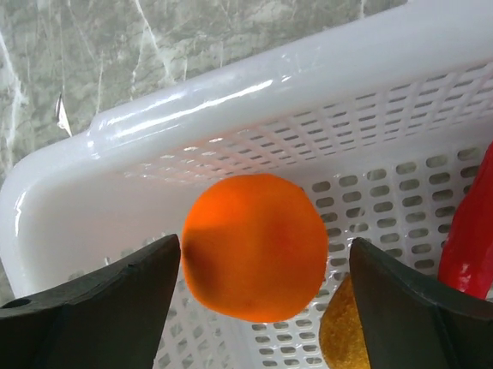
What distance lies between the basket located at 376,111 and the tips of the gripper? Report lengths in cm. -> About 7.2 cm.
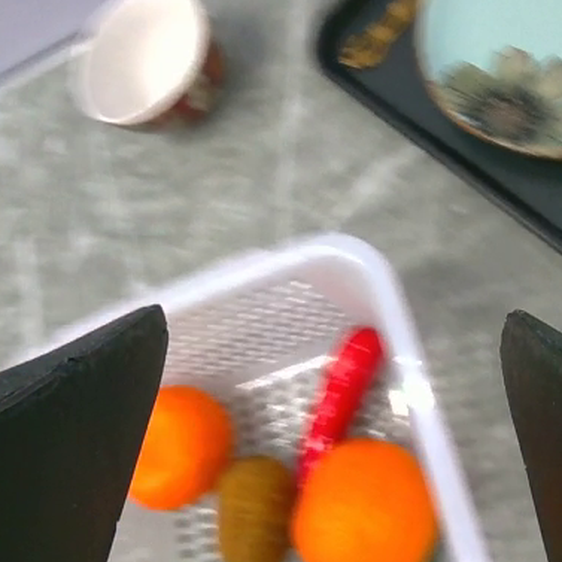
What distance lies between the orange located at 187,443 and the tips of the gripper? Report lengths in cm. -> About 23.6 cm.
